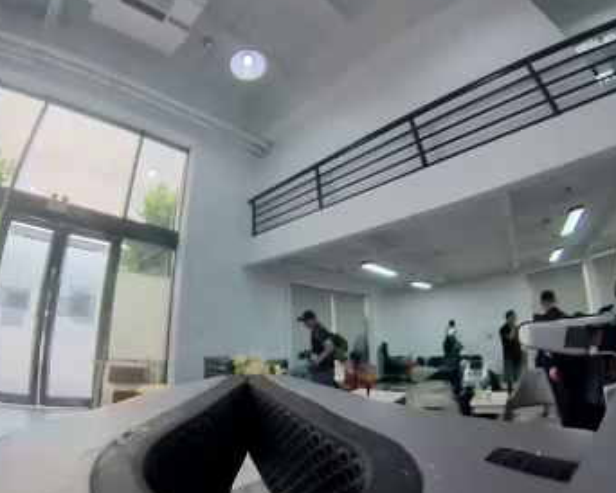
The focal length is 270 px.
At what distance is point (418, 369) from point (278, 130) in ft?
22.44

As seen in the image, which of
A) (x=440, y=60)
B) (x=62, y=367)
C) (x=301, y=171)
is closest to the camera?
(x=62, y=367)

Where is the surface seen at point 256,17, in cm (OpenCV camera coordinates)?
(-62.6, -371.5, 355.2)

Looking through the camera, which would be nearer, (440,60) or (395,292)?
(440,60)

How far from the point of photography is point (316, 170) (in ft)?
13.39

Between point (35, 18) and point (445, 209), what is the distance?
20.492 feet

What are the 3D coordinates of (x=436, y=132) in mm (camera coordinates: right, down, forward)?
(1550, -1306, 3050)

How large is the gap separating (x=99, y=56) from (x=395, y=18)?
4.66 meters

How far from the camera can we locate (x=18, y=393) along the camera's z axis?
178.3 cm

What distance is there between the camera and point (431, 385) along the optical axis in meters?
6.02

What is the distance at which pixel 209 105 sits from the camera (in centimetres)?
450.5

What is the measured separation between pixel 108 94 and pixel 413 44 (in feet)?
15.23

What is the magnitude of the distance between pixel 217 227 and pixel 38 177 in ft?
9.28

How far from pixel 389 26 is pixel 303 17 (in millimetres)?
1364

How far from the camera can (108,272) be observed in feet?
9.84

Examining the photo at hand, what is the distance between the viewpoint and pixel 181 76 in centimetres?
411.1

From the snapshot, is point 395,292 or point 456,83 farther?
point 395,292

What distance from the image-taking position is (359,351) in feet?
16.79

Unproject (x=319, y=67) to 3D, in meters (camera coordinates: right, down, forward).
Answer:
(0.332, -3.121, 4.329)

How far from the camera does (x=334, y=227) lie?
11.670 feet

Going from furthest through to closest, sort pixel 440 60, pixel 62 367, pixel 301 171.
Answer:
pixel 301 171, pixel 440 60, pixel 62 367

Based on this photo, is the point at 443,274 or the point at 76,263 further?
the point at 443,274

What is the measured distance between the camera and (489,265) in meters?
5.92
